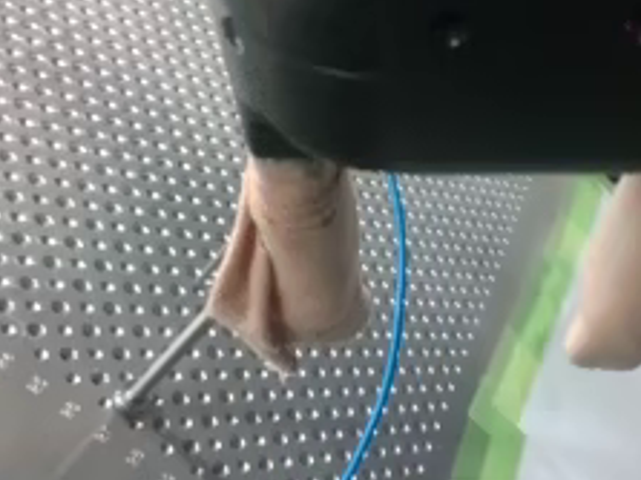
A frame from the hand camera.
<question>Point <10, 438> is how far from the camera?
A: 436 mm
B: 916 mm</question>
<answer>A</answer>
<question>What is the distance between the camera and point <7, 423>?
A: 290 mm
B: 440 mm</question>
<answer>B</answer>
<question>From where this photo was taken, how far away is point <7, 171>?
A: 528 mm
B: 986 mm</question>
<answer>A</answer>
